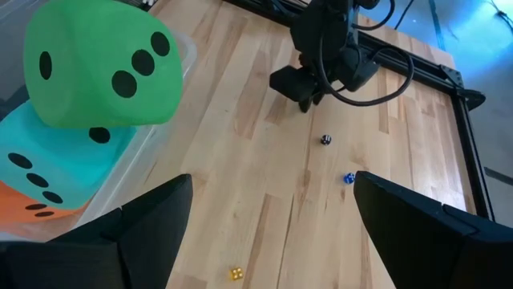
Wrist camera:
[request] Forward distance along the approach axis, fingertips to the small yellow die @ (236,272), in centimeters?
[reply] about 16 cm
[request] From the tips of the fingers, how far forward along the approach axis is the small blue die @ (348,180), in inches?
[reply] about 12 in
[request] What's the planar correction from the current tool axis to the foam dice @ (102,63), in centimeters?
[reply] 10 cm left, then 5 cm up
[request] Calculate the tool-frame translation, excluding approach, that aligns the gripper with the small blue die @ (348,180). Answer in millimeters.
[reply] 147 mm right, then 158 mm down
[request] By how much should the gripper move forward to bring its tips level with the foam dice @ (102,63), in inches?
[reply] about 2 in
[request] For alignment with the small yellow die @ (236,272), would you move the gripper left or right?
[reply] left
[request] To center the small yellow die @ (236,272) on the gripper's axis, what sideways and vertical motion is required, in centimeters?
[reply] 3 cm left, then 21 cm down
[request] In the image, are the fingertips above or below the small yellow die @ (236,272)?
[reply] above
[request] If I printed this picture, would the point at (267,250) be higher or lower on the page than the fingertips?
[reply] lower
